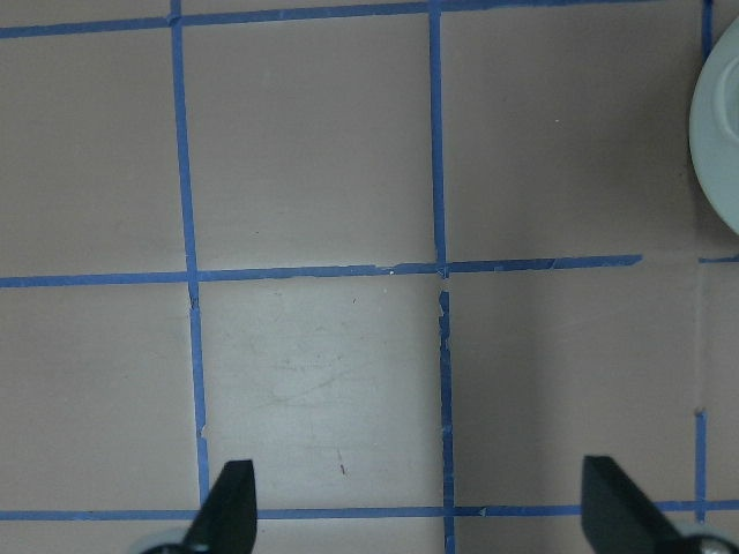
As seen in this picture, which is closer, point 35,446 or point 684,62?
point 684,62

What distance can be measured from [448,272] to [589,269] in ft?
0.427

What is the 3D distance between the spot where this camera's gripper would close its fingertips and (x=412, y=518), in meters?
0.405

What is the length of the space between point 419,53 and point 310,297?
0.246 metres

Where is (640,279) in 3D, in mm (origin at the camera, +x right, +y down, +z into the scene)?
(248, 1, 496)

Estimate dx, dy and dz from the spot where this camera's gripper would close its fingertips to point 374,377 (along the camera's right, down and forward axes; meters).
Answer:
(-0.010, 0.037, 0.354)

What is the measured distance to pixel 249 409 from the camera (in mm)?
522

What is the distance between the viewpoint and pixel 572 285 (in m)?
0.499

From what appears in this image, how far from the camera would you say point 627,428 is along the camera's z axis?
50.8 centimetres

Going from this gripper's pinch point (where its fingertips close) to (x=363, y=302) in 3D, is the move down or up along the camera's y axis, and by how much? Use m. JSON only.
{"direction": "up", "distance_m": 0.035}

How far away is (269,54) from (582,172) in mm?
307

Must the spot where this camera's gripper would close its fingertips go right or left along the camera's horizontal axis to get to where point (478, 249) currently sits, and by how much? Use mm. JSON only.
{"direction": "right", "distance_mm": 87}

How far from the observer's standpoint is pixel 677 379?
0.502 meters

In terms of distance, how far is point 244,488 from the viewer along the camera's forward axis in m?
0.134

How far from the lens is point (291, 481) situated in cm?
52.6

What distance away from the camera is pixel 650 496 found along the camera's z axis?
512 mm

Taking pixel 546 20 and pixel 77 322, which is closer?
pixel 546 20

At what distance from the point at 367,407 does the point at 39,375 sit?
1.070ft

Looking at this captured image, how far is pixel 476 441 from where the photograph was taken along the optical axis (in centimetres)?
51.5

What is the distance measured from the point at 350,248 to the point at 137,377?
244mm

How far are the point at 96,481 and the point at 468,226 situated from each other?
0.446 metres

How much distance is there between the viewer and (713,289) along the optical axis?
1.621ft

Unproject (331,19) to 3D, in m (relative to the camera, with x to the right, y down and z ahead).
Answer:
(-0.037, -0.238, 0.489)

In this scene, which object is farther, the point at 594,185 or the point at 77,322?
the point at 77,322

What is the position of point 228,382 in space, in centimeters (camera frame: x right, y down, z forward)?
(-14.0, 10.1, 52.1)
